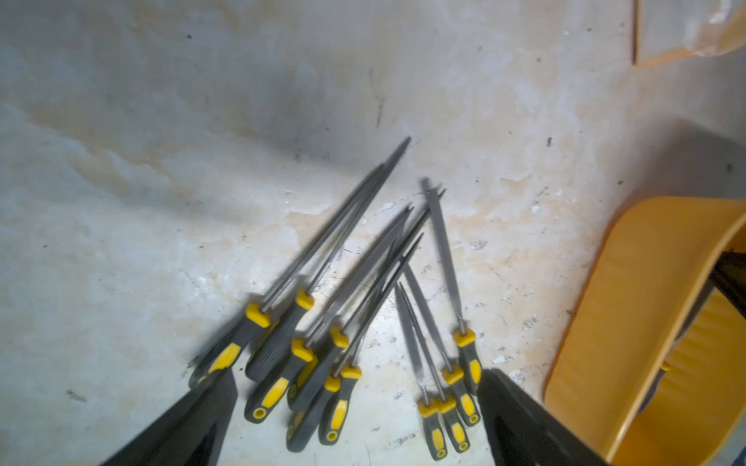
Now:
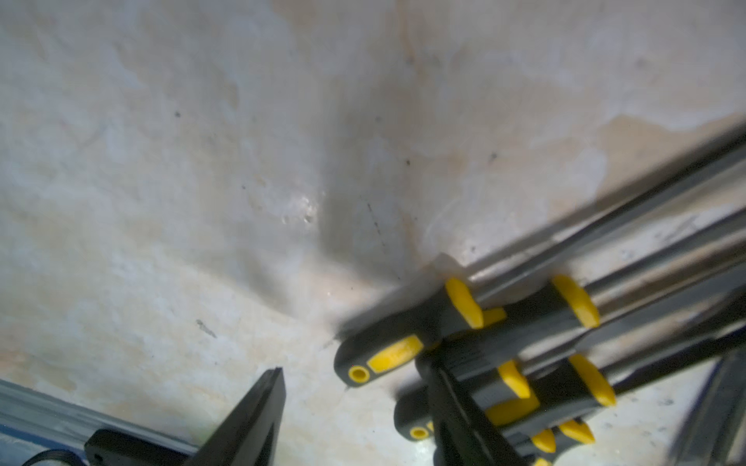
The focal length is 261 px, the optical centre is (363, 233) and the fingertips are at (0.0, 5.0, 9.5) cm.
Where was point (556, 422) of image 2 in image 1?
[337, 371]
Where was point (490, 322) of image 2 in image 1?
[274, 321]
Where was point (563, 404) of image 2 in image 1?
[326, 355]
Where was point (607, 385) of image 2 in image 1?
[342, 336]
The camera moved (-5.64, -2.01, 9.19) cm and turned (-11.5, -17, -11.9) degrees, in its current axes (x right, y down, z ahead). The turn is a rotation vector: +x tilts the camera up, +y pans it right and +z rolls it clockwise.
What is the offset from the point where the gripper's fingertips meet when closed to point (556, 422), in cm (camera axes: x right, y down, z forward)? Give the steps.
Match in image 1: (337, 371)
Lens distortion: small
Corrected for the turn = (337, 371) rotated by (11.5, 17, 11.9) degrees = (393, 310)
Disparity in x = 393 - 556 = -163 px
Pixels from centre = 393 - 363 = 30 px
Depth = (focal length · move right - pixels from centre · move ahead) / disparity = (261 · (-5.64) - 30 · 9.19) / (-163) = (-1472.04 - 275.7) / (-163) = -1747.74 / (-163) = 10.7 cm
Right of the camera ≈ 8.0 cm
Down from the camera ≈ 7.3 cm
From the fingertips = (right, down, depth) - fingertips = (8.0, 7.3, 10.7) - (0.0, 5.0, 9.5) = (8.0, 2.3, 1.2) cm
Between the fingers? no
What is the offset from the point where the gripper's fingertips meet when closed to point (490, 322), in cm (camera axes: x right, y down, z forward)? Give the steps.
Match in image 1: (274, 321)
Lens distortion: small
Corrected for the turn = (274, 321) rotated by (11.5, 17, 11.9) degrees = (347, 252)
Disparity in x = 347 - 490 = -143 px
Pixels from centre = 347 - 363 = -16 px
Depth = (focal length · move right - pixels from centre · move ahead) / disparity = (261 · (-5.64) - (-16) · 9.19) / (-143) = (-1472.04 - (-147.04)) / (-143) = -1325 / (-143) = 9.3 cm
Right of the camera ≈ 4.5 cm
Down from the camera ≈ 2.9 cm
From the fingertips = (right, down, depth) - fingertips = (4.5, 2.9, 9.3) - (0.0, 5.0, 9.5) = (4.5, -2.1, -0.2) cm
Between the fingers? no
